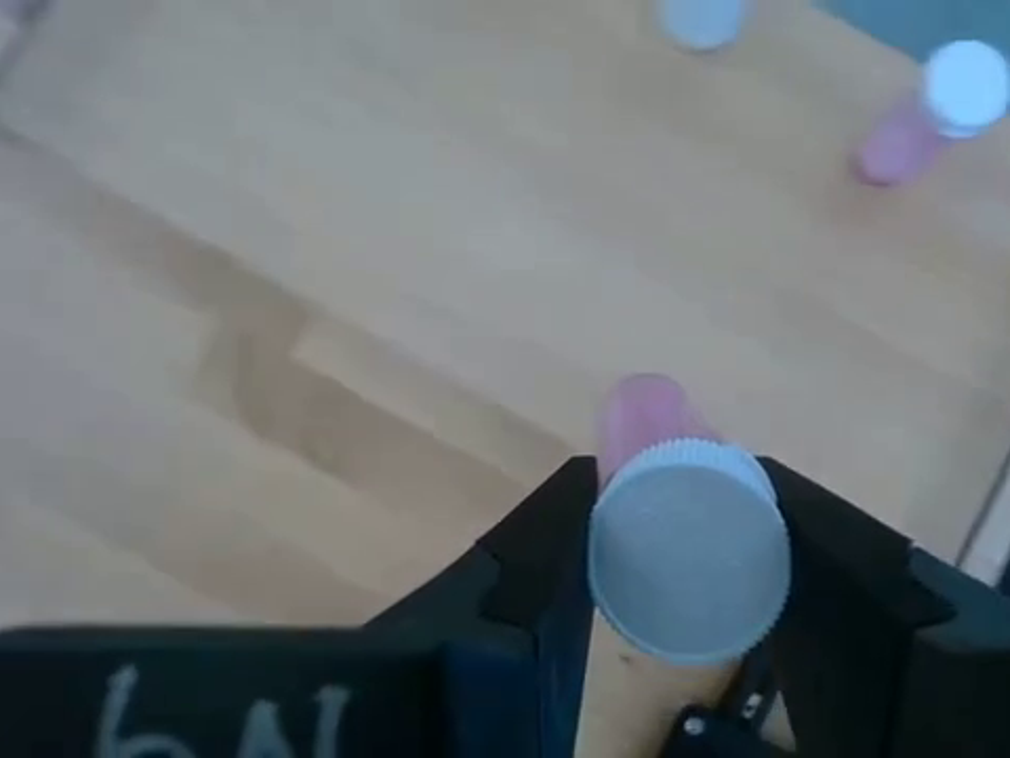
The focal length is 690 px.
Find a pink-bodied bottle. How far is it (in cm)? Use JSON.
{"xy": [964, 97], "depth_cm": 20.2}
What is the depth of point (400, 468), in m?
0.40
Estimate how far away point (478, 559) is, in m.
0.07
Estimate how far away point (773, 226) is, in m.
0.26
